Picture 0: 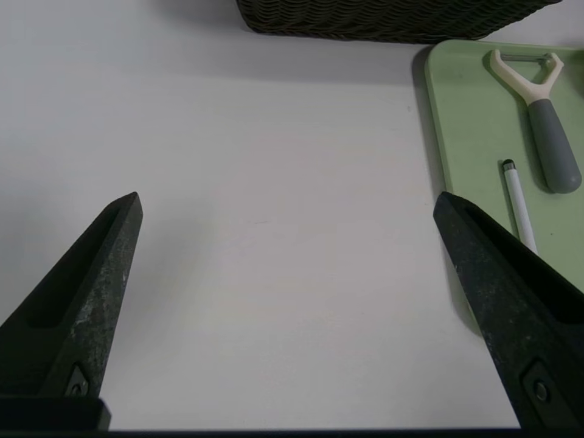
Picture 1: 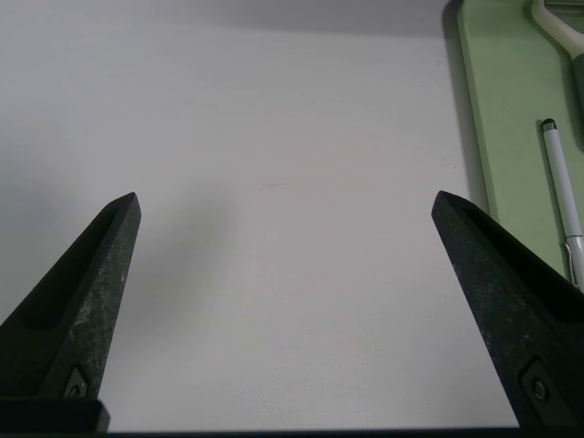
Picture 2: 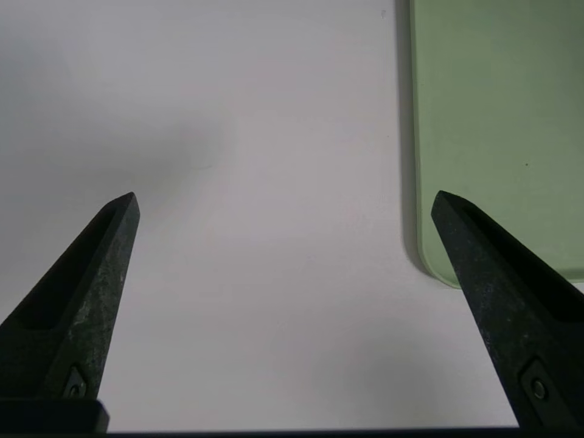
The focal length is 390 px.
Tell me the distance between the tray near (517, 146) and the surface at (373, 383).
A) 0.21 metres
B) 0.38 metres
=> A
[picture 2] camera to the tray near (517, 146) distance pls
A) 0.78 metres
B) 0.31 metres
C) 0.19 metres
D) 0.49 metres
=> B
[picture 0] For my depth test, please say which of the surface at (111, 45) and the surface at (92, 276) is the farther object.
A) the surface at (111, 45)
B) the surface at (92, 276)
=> A
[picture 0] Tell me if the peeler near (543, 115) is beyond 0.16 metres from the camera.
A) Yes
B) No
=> A
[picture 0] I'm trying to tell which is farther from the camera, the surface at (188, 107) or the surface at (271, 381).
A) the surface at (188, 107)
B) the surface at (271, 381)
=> A
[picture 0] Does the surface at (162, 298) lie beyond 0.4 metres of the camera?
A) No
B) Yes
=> A
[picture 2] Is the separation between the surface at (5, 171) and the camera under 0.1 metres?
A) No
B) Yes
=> A
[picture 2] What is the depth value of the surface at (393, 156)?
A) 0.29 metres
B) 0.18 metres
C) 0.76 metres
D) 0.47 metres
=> A
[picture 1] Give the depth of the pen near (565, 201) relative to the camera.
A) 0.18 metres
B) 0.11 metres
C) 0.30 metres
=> C
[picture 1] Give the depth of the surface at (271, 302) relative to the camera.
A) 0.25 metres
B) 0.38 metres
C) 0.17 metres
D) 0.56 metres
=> A
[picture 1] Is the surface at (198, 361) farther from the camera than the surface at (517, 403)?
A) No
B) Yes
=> B
